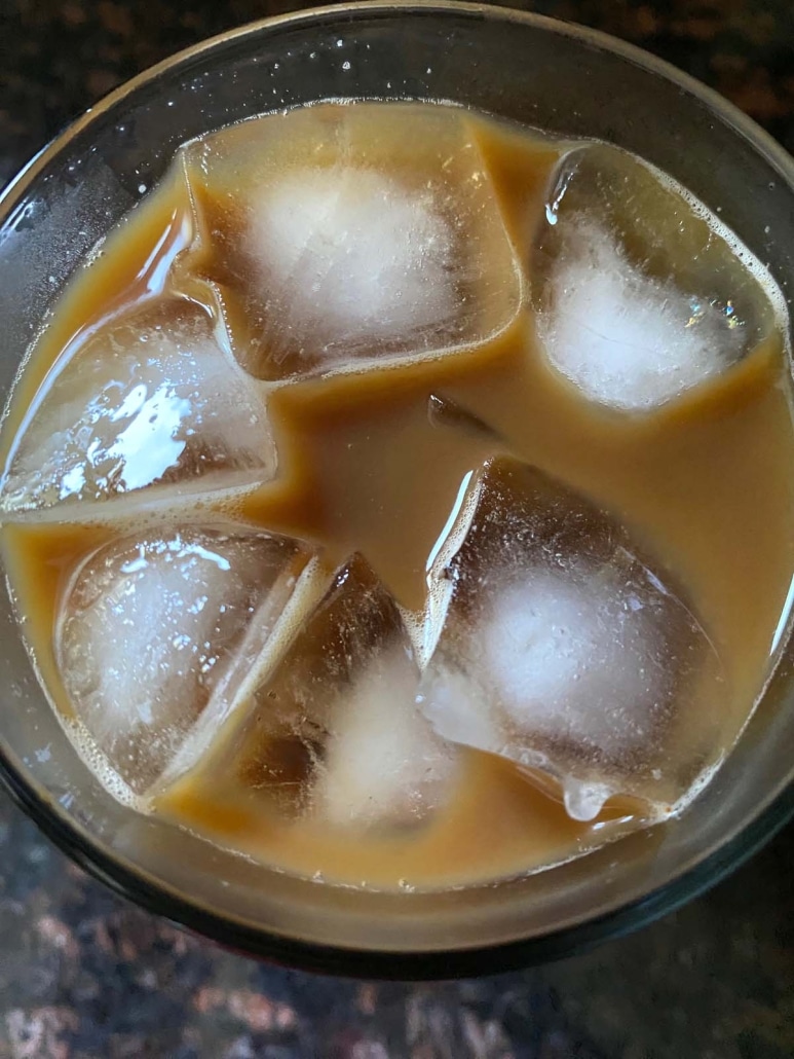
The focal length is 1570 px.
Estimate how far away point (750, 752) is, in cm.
15.1
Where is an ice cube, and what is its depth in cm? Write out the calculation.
Location: (572, 650)
Edges: (477, 485), (674, 806)
Span in pixels = √((674 - 477)² + (806 - 485)²) = 377 px
Real span ≈ 3.6 cm
Distance from the camera = focal length × real span / span in pixels = 1570 × 3.6 / 377 = 15.0 cm
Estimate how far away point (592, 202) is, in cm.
15.6
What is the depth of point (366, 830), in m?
0.15
